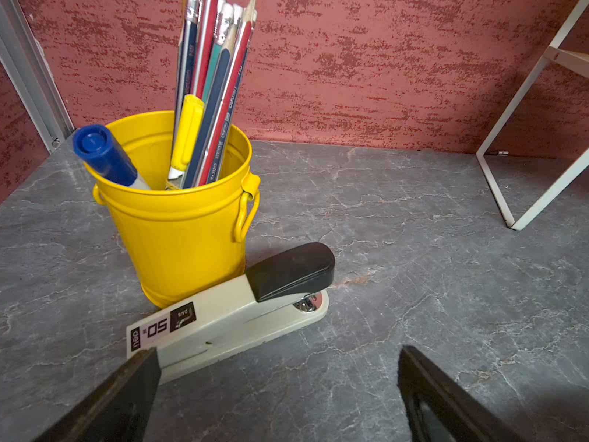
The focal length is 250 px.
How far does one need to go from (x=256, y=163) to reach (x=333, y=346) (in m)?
0.249

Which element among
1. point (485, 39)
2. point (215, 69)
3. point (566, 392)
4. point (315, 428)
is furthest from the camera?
point (485, 39)

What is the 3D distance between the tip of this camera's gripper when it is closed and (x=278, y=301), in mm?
73

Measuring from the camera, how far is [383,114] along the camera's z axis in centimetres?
45.0

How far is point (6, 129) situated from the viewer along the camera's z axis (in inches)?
11.52

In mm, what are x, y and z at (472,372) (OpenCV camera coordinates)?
(137, 110, 205)

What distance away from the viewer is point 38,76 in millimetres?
308

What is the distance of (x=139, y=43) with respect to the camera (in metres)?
0.325

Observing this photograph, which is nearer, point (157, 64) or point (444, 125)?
point (157, 64)

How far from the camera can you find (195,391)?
16.0 centimetres

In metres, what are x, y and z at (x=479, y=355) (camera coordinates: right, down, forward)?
(0.150, 0.103, 0.215)

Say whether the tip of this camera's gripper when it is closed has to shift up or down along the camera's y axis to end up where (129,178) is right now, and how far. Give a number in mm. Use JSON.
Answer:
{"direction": "up", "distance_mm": 71}

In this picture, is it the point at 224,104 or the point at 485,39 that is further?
the point at 485,39

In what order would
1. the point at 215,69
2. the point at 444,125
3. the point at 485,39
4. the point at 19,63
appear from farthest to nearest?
1. the point at 444,125
2. the point at 485,39
3. the point at 19,63
4. the point at 215,69

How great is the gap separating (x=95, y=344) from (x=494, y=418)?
0.717ft

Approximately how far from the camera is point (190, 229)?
13.9 cm

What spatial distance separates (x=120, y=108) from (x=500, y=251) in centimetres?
55.9

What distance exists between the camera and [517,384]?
20.5 cm

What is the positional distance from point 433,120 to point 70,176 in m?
0.571

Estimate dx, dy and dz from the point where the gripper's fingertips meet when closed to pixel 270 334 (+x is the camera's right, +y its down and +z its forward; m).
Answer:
(-0.011, 0.031, 0.093)

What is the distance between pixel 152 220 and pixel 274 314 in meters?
0.111

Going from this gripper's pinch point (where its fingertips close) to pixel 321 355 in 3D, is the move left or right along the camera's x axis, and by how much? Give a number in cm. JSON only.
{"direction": "right", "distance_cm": 2.7}

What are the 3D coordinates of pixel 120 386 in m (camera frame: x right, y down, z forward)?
(-0.053, 0.047, 0.071)

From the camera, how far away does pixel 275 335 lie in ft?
0.626

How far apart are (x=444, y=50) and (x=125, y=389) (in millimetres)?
519

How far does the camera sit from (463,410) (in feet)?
0.222
